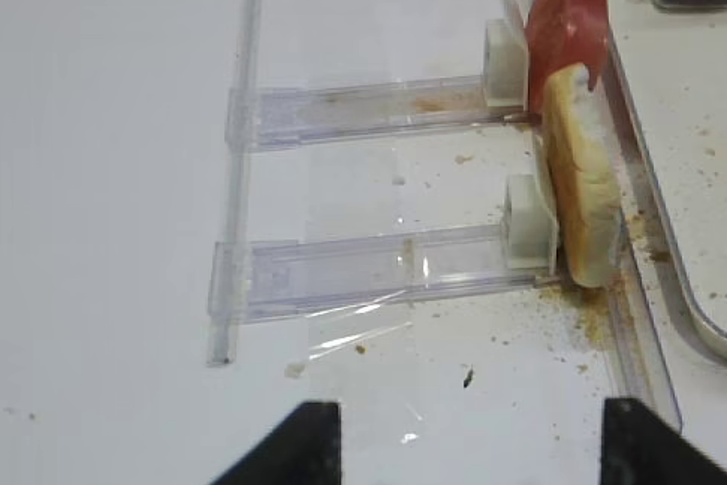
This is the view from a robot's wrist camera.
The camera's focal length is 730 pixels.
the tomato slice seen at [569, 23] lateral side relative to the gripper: right
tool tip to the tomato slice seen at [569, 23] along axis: 25.3cm
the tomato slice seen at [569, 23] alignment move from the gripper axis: right by 4.9cm, up by 5.8cm
